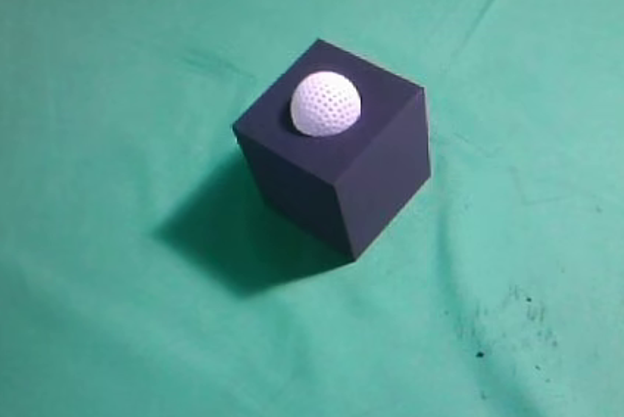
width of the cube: 0.113 meters.
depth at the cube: 0.382 meters.
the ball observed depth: 0.391 meters.
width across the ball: 0.039 meters.
